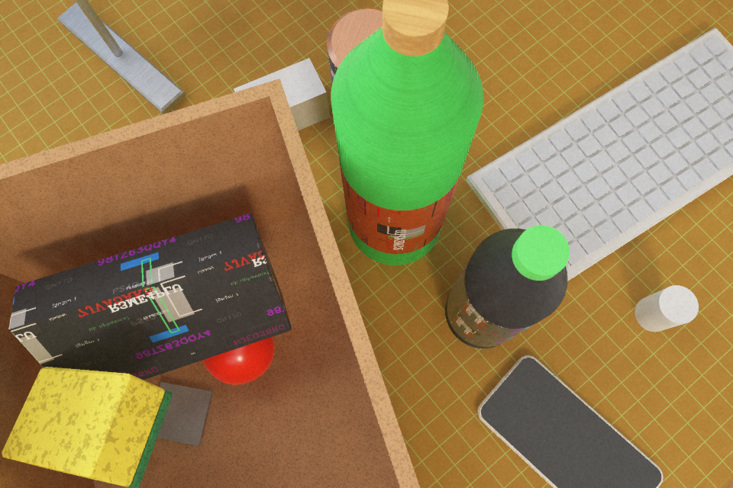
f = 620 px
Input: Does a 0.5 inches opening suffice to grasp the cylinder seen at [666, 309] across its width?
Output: no
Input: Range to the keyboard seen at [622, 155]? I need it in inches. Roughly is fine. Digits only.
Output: 23
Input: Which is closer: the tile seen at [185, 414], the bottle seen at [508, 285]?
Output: bottle
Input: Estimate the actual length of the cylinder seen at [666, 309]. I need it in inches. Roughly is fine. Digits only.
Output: 2
